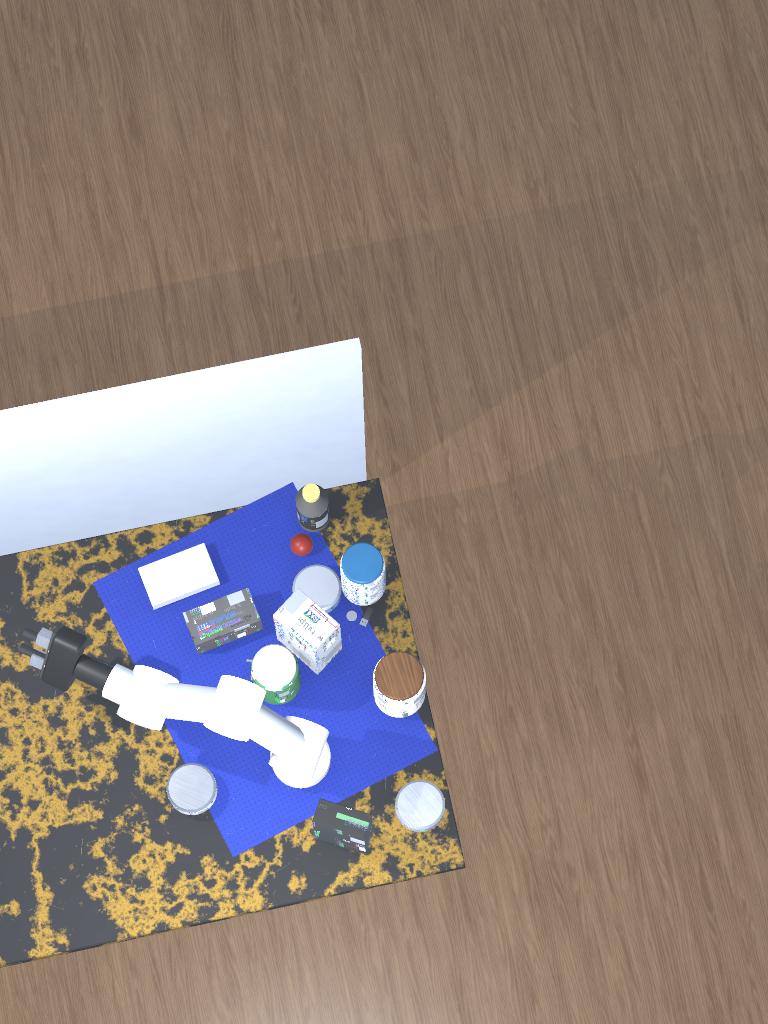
Q1. From the camera, how far is the bottle at [312, 508] in metres? Format: JSON
A1. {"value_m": 4.51}

Q2. Estimate the true distance between point [204, 543] and the box at [179, 576]. Use metres. Format: JSON
A2. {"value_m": 0.08}

Q3. What is the depth value of the jar at [399, 684] in metres? Format: JSON
A3. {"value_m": 4.40}

Q4. Quick one: depth of the box at [179, 576] in metres? Format: JSON
A4. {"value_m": 4.57}

Q5. Tell me the distance from the viewpoint to point [328, 606]. Use metres. Format: JSON
A5. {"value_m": 4.55}

Q6. The bottle at [312, 508] to the jar at [399, 684], how far in metres? Format: JSON
A6. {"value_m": 0.35}

Q7. which of point [649, 525] and point [370, 557] does the camera see from farther away
Format: JSON
A7. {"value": "point [649, 525]"}

